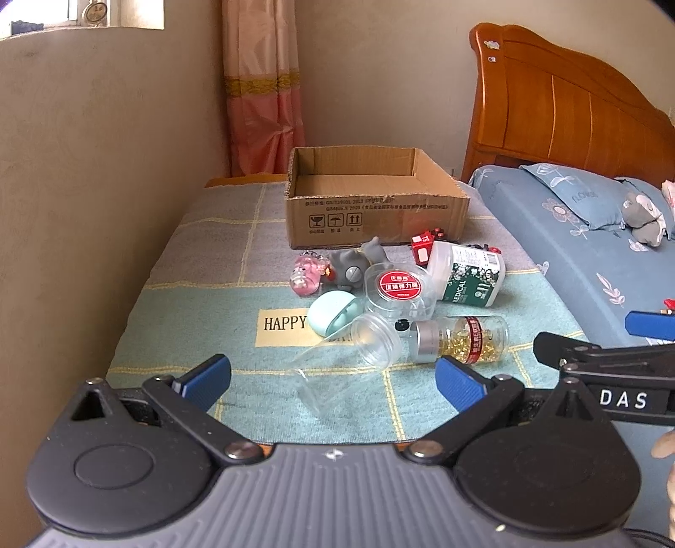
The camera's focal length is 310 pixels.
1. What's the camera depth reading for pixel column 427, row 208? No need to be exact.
Approximately 40 cm.
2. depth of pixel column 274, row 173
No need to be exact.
Approximately 94 cm.
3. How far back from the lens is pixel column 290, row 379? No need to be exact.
Approximately 27 cm.
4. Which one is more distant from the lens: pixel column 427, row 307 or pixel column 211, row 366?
Pixel column 427, row 307.
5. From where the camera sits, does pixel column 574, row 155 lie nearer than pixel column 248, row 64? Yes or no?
No.
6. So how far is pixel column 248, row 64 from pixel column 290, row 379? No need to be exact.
Approximately 84 cm.
